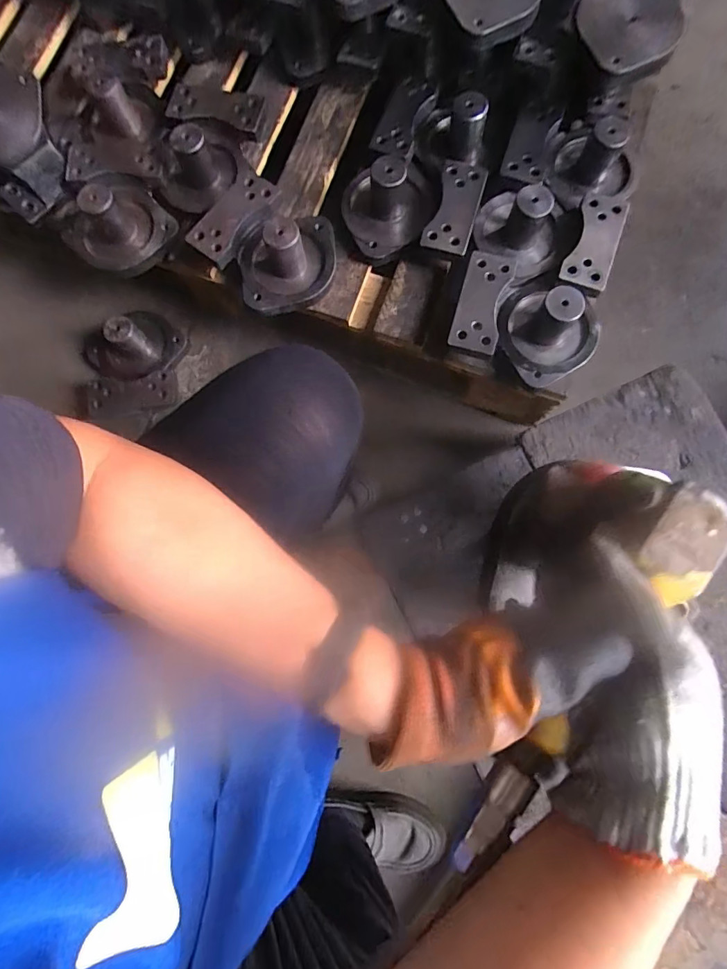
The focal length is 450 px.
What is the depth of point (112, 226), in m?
0.625
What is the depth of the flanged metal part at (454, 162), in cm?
64.4
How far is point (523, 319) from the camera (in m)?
0.558
